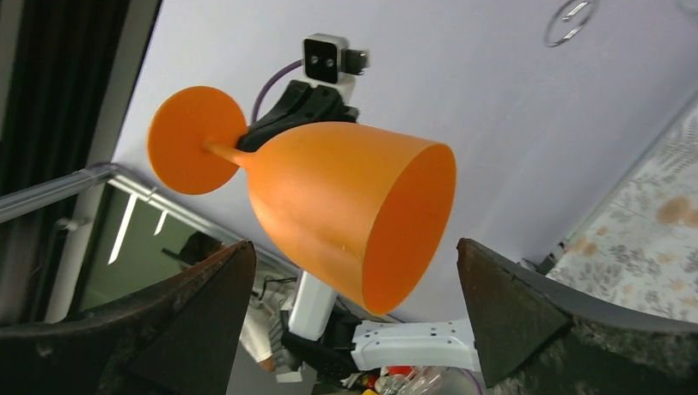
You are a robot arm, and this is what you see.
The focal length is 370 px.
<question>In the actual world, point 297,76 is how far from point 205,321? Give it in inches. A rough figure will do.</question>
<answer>28</answer>
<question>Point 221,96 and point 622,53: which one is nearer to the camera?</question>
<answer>point 221,96</answer>
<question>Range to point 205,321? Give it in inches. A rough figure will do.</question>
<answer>4</answer>
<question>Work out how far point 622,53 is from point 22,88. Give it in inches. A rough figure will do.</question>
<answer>93</answer>
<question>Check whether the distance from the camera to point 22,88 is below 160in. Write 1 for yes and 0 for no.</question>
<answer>1</answer>
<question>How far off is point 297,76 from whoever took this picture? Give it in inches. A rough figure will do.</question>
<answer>29</answer>
